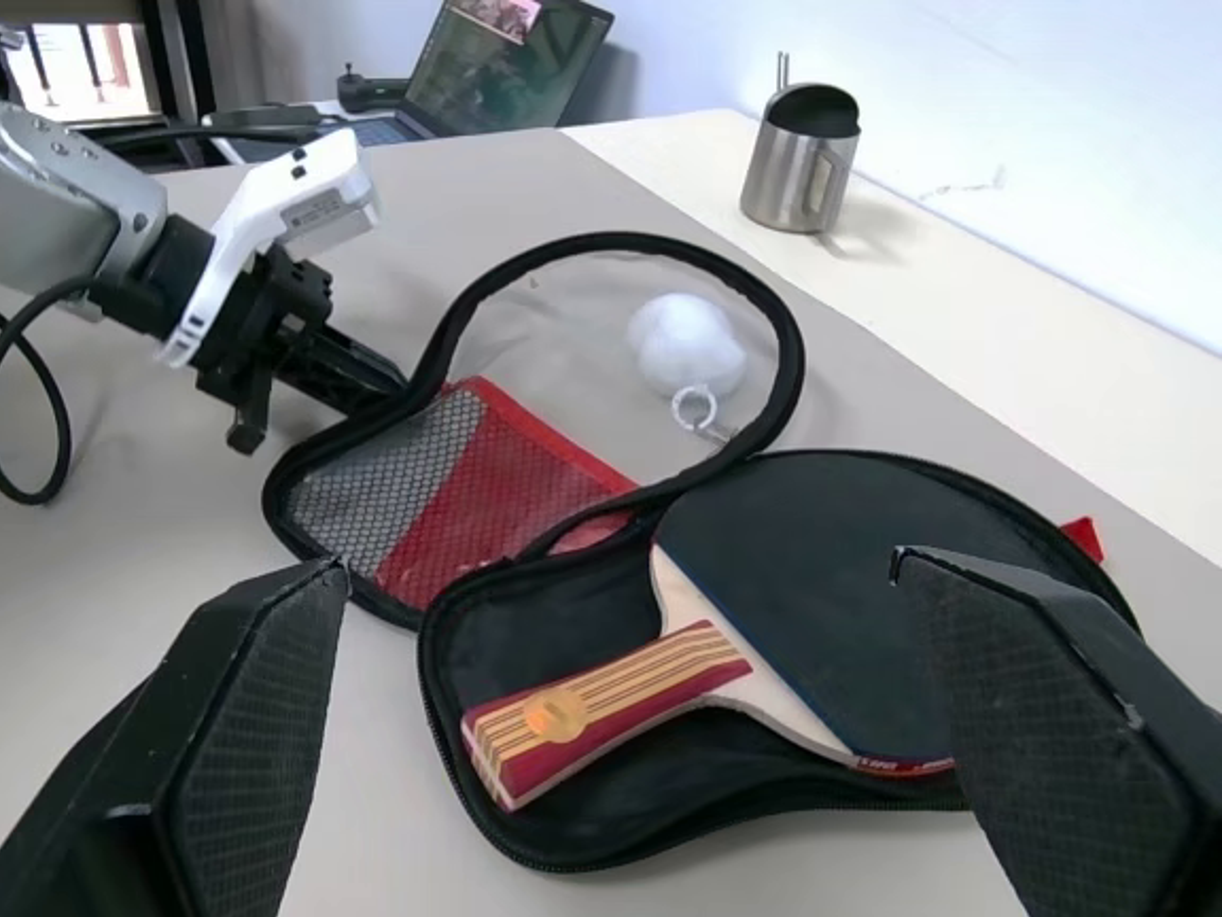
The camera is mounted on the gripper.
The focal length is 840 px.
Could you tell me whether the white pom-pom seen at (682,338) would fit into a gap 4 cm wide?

No.

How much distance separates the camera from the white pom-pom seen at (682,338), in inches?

Approx. 16.8 in.

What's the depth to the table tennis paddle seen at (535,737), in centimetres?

Approx. 25.2 cm.

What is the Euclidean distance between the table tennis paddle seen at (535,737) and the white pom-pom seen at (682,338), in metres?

Approx. 0.245 m.

